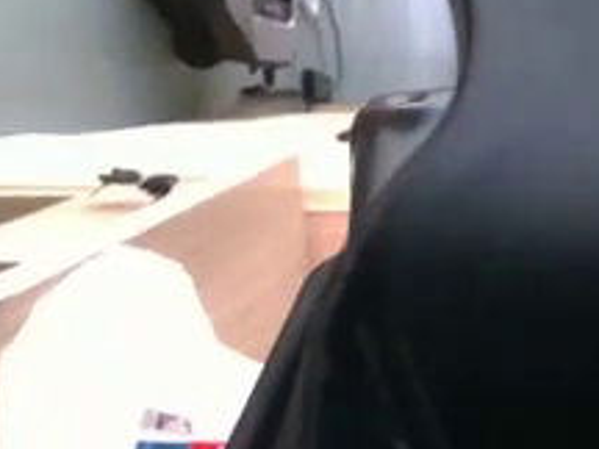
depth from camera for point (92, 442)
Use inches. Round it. Depth: 15 in.
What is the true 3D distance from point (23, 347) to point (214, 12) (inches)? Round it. About 64 in, straight-line.
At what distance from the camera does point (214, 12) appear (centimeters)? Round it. I'd estimate 197 cm.
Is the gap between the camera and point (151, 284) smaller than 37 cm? No
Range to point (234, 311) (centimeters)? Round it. Approximately 70 cm.
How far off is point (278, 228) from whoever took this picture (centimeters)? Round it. The camera is 80 cm from point (278, 228).
